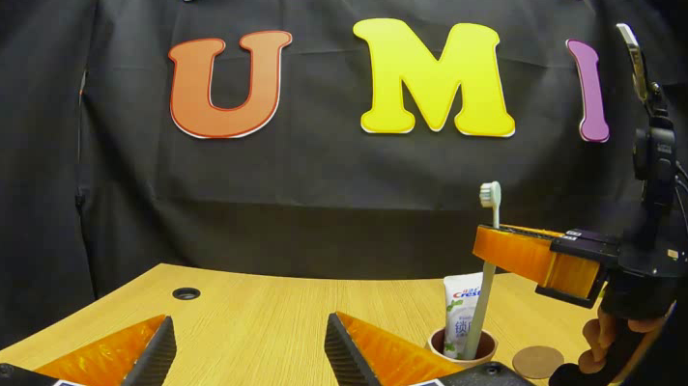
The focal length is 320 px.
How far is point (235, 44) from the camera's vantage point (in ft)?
1.94

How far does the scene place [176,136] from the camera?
59.0cm

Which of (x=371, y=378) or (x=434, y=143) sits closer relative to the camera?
(x=371, y=378)

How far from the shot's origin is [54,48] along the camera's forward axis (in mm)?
397

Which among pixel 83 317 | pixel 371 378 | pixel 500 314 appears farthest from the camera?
pixel 500 314

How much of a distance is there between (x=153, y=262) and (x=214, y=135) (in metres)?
0.38

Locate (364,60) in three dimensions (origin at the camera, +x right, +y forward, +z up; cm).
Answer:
(5.9, 59.2, 30.9)

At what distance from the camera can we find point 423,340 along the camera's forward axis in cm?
38.8

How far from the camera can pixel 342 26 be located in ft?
1.93

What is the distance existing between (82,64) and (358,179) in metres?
0.73

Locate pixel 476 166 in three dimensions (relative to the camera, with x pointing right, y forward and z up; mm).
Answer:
(286, 611, 61)

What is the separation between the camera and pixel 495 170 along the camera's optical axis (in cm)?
61.0

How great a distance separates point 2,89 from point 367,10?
82.6 cm

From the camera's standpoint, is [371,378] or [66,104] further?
[66,104]

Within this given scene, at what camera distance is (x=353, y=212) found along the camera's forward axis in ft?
2.00

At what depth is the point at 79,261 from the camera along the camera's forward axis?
51.3cm

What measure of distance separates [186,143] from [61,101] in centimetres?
34.1

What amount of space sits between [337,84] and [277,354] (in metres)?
0.55

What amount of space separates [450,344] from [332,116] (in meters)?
0.50

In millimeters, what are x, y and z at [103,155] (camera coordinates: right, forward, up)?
(-550, 555, 104)

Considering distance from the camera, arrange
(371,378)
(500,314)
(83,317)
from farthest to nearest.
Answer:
(500,314) → (83,317) → (371,378)

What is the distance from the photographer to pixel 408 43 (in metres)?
0.58
